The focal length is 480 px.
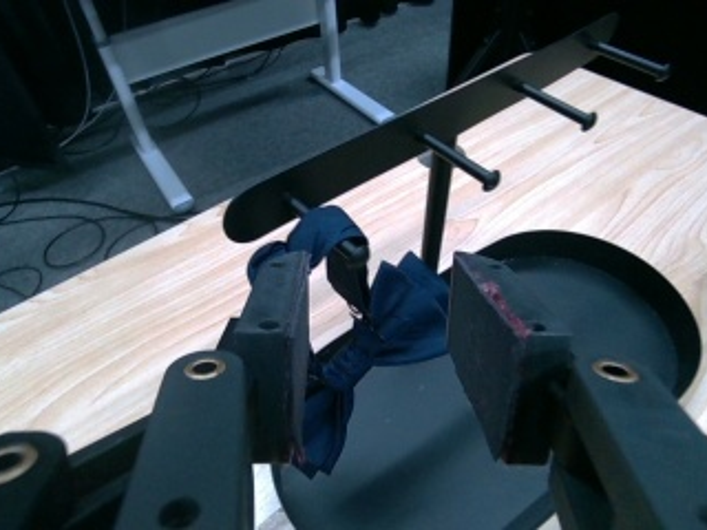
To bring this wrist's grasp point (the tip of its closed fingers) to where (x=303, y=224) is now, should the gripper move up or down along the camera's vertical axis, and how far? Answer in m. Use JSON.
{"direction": "up", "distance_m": 0.020}

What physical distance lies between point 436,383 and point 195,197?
1257mm

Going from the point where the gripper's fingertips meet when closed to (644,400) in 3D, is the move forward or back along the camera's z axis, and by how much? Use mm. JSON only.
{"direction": "back", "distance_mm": 49}

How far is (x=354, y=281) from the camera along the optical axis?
0.167 meters

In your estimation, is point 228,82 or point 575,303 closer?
point 575,303

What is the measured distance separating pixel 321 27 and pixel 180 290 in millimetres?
1513

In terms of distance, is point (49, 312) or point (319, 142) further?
point (319, 142)

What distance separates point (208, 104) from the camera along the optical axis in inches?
69.84

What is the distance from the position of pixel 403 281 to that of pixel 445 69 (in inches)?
73.20

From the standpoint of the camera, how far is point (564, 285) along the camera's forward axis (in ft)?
1.229

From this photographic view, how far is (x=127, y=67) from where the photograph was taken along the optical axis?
1.391 m

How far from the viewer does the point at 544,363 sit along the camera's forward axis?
0.241ft

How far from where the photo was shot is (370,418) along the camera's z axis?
310 mm

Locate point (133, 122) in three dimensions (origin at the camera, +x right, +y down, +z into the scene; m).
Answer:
(-0.685, -0.444, 1.454)

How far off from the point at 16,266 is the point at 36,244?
0.087 metres

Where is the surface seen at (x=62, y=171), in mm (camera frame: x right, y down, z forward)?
(-966, -312, 1538)

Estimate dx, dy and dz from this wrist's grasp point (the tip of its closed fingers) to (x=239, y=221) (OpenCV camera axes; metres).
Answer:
(-0.045, -0.021, 0.052)

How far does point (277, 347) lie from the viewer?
0.242 feet

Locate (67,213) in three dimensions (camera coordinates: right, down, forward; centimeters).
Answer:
(-86.6, -15.7, 140.1)

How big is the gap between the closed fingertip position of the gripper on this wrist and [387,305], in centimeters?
11.6

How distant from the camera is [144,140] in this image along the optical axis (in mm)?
1487

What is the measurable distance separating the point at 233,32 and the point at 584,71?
4.048 feet

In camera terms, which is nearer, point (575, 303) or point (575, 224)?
point (575, 303)

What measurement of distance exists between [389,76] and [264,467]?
1.808 metres

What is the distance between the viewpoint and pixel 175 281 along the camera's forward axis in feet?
1.301

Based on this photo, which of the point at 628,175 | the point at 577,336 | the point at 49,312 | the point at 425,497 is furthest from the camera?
the point at 628,175

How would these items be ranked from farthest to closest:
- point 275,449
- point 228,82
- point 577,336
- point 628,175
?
point 228,82 > point 628,175 > point 577,336 > point 275,449
